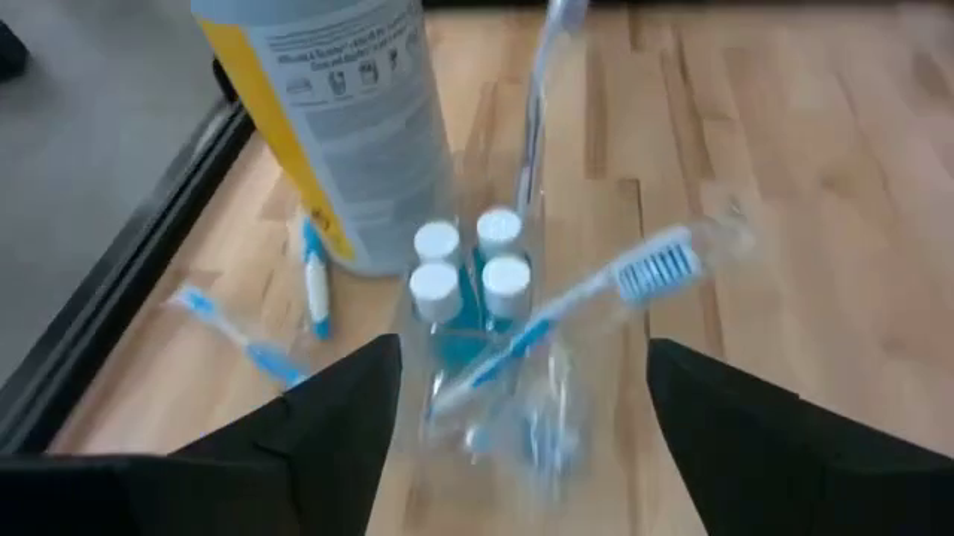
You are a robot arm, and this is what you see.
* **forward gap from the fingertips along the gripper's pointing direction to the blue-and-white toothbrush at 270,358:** 0.172 meters.
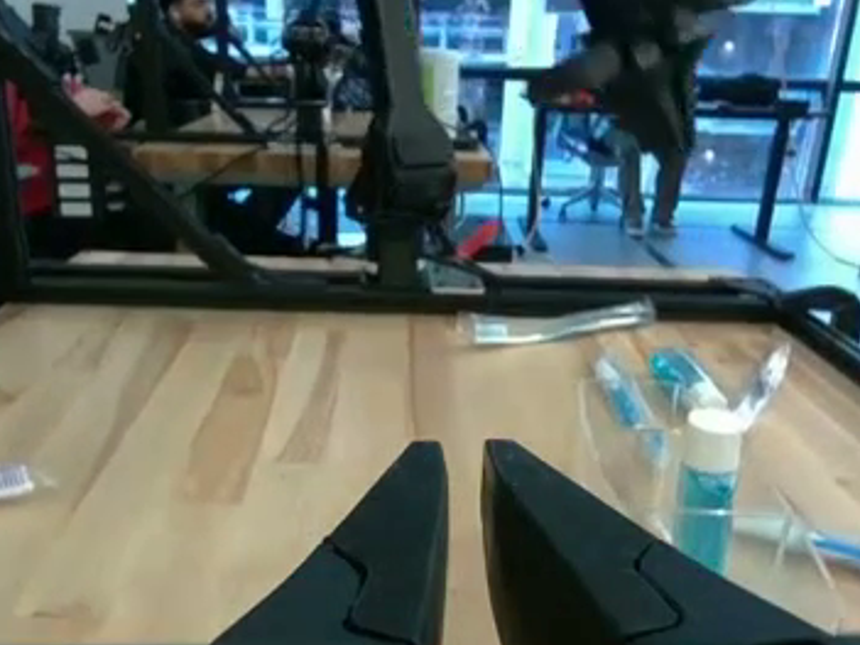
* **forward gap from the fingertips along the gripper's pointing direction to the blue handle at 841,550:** 0.245 meters.
